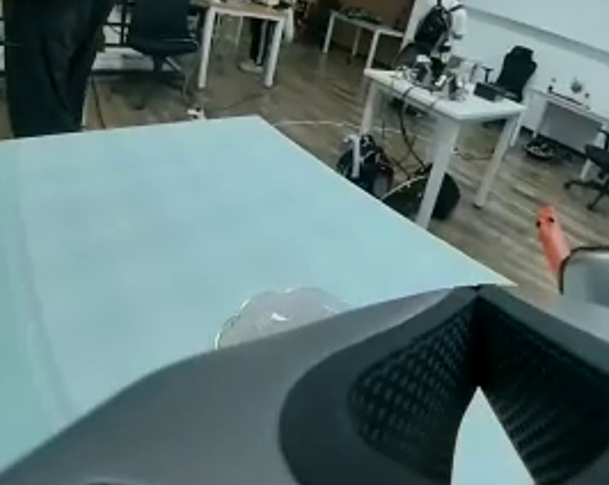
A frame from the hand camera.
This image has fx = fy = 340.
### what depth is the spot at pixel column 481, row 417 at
30.7 centimetres.

